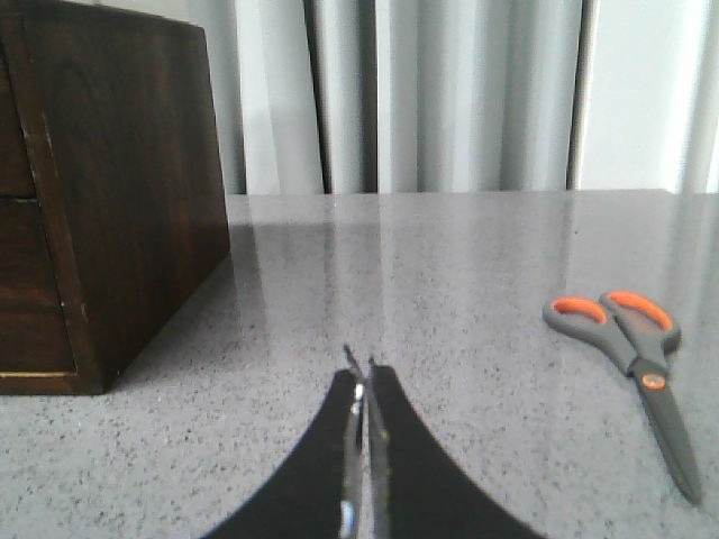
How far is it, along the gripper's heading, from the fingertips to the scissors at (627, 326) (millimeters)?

I'd say 210 millimeters.

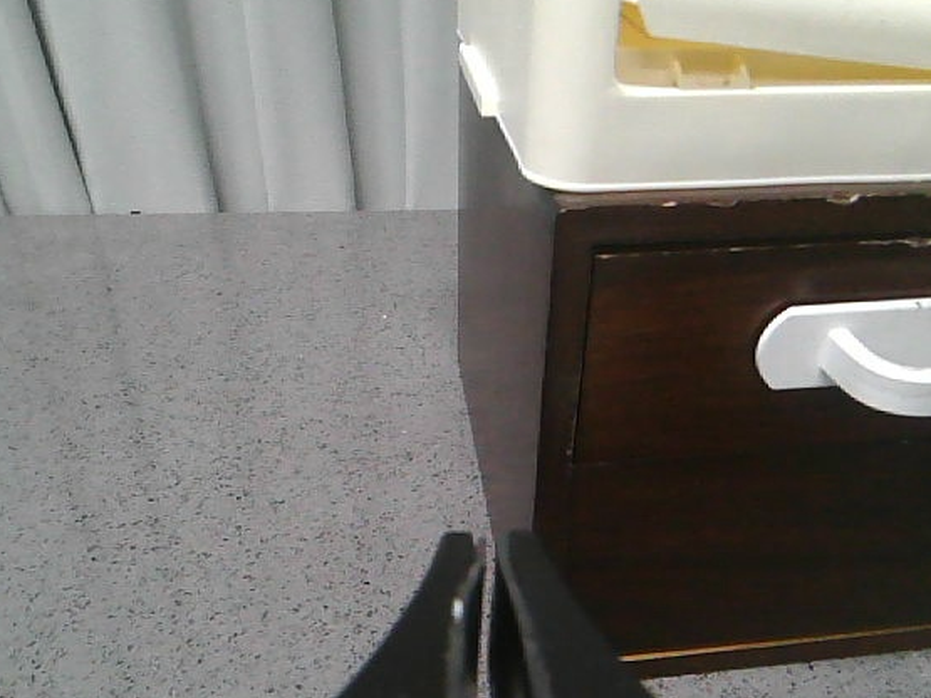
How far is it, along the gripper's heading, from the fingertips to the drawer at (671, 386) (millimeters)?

I'd say 149 millimeters.

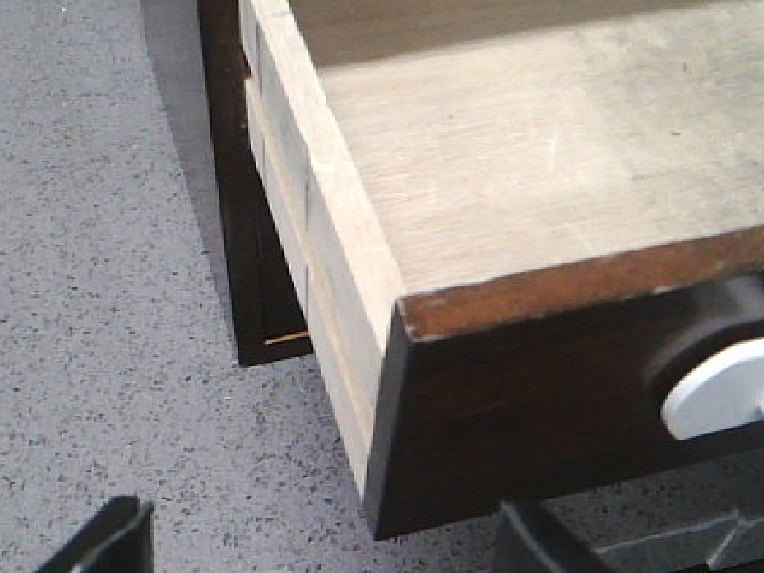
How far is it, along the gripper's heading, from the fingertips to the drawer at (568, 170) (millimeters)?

I'd say 166 millimeters.

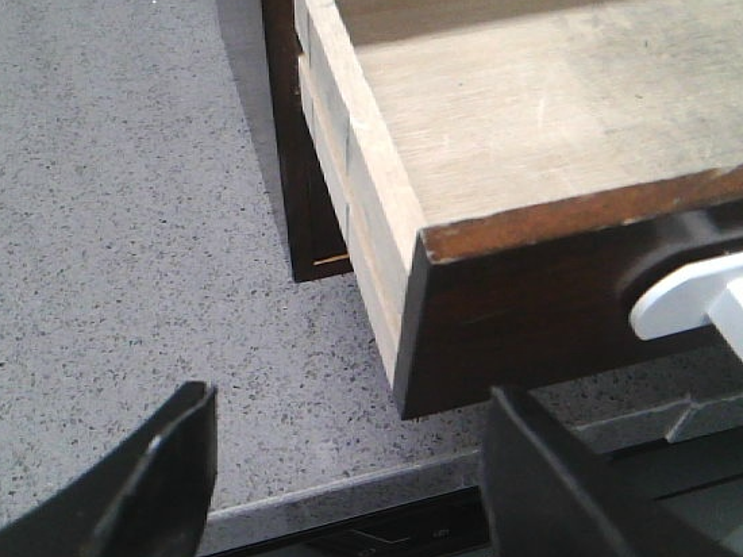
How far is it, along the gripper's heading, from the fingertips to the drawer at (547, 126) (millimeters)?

I'd say 165 millimeters.

